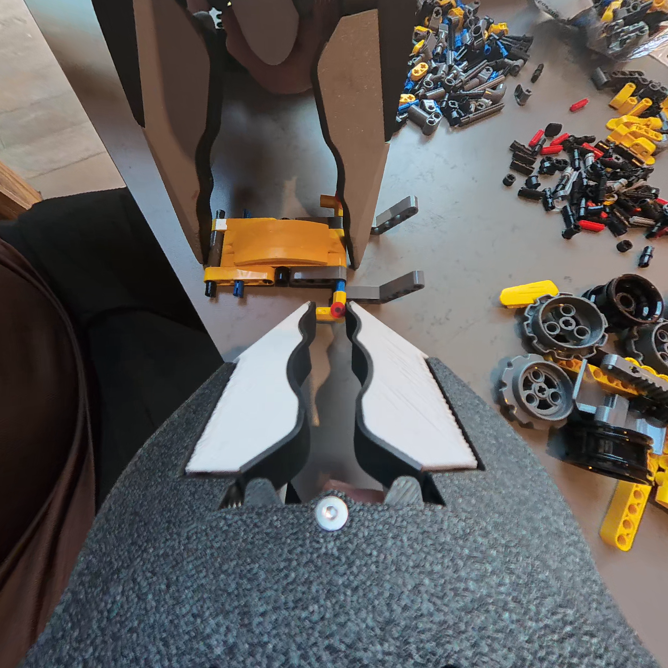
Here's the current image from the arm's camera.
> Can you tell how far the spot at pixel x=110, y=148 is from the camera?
That's 18.3 cm.
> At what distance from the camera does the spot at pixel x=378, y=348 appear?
10.2 cm or so.
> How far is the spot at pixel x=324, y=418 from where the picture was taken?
14.6 cm or so.
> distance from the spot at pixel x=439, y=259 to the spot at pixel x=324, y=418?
Around 12.2 cm.
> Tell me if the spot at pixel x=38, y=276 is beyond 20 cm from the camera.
yep
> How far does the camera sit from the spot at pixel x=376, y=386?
The depth is 8.6 cm.
